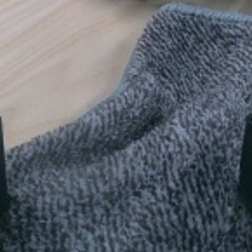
- Check: the point at [176, 199] nearer than 6 cm to camera? Reply YES or NO.
- NO
- So how far is the cloth @ [171, 197] from the point at [195, 2]?
- 16.2 cm
- Estimate the camera's range to the cloth @ [171, 197].
- 10.7 cm
- The point at [72, 188] is how far from the camera?
- 11.1 cm
- Estimate depth: the point at [195, 2].
- 23.5 cm
- From the camera, how far is the point at [78, 66]?
- 18.6 cm
- Looking at this photo, is the point at [193, 42] or the point at [84, 171] farther from where the picture was taken?
- the point at [193, 42]
